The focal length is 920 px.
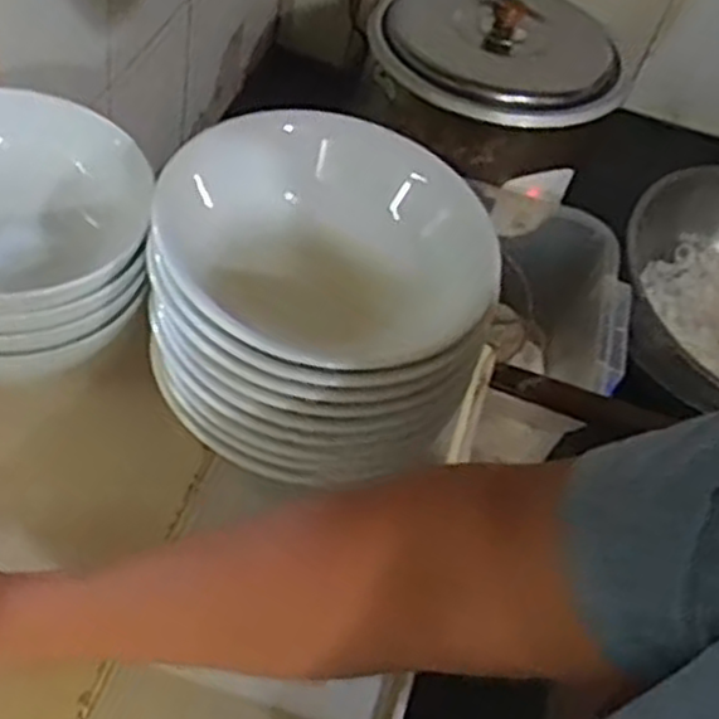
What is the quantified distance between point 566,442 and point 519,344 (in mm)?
217

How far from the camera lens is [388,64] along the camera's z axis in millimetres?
1054

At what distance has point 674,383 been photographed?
972 millimetres

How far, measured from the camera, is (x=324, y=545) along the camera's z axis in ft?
1.339

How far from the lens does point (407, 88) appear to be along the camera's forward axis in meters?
1.040

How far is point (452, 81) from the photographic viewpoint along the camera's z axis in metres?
1.038

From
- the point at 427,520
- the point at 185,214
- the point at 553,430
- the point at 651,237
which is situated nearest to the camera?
the point at 427,520

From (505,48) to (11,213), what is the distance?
65.7 cm

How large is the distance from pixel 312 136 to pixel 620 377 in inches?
16.86

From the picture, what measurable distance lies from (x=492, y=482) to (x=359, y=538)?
0.200 feet

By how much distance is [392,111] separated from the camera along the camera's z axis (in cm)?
104.6

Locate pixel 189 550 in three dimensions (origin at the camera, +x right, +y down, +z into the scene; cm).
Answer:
(-8.2, 9.2, 43.4)

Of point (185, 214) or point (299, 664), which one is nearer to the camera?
point (299, 664)

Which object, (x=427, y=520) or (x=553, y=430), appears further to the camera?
(x=553, y=430)

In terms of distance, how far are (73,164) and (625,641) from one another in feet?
1.524

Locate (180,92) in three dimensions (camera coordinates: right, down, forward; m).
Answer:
(-0.226, -0.334, 1.142)

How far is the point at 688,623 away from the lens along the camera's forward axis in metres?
0.314

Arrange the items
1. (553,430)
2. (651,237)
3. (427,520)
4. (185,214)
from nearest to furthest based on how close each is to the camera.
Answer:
1. (427,520)
2. (185,214)
3. (553,430)
4. (651,237)

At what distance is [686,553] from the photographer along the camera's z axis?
0.312m

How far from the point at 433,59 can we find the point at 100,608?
0.784 metres

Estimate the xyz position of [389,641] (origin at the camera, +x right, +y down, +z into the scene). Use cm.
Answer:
(1.2, 12.2, 40.3)

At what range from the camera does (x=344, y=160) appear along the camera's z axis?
0.588m
